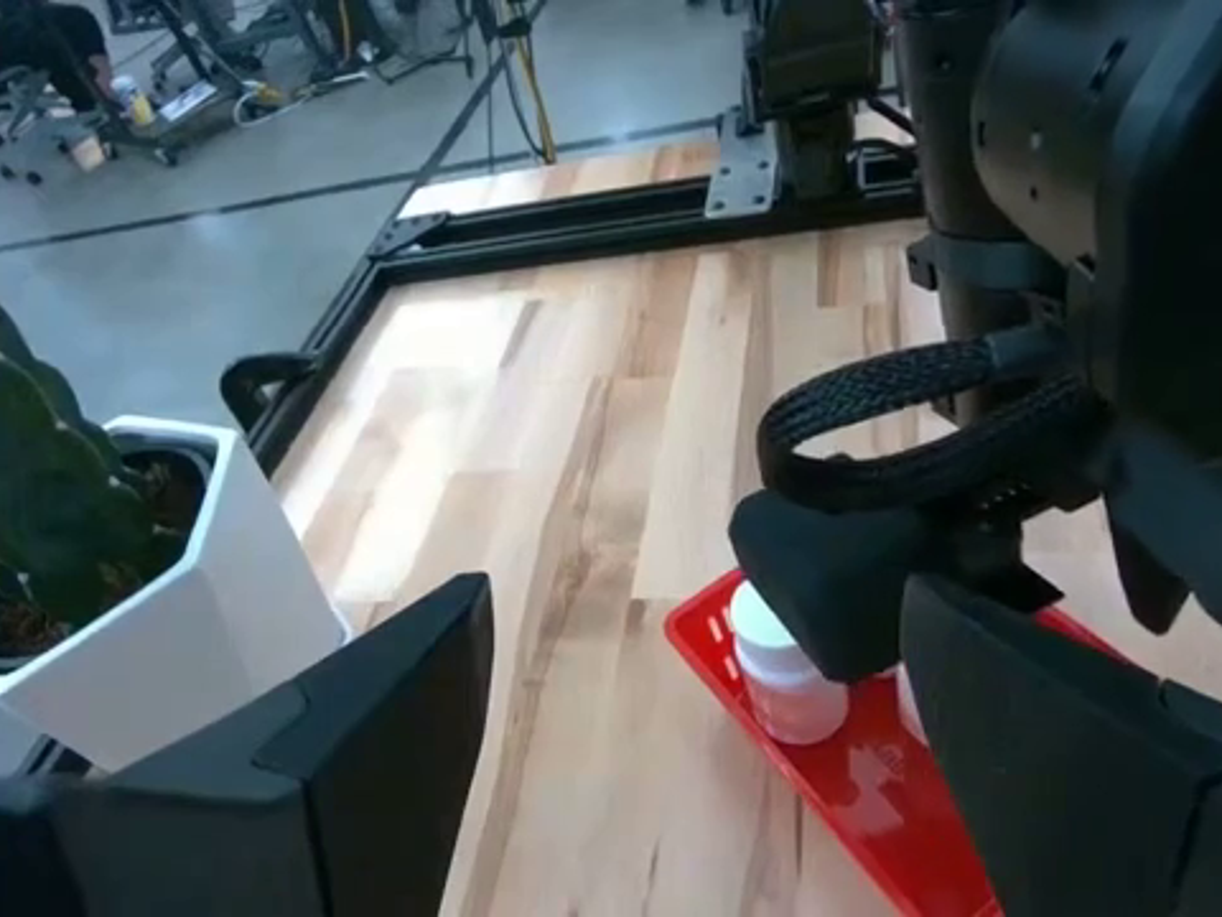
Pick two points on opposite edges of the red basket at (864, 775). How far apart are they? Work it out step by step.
Real size ≈ 5.3 cm
Edge pixels: (803, 790), (898, 709)
Size in pixels = √((898 − 803)² + (790 − 709)²) = 125 px
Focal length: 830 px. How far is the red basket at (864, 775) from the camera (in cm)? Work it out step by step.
Depth = focal length × real size / size in pixels = 830 × 5.3 / 125 = 35.2 cm
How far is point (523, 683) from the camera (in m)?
0.402
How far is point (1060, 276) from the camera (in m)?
0.188
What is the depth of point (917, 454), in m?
0.196
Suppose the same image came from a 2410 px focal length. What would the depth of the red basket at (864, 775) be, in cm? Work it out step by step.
Depth = focal length × real size / size in pixels = 2410 × 5.3 / 125 = 102.2 cm
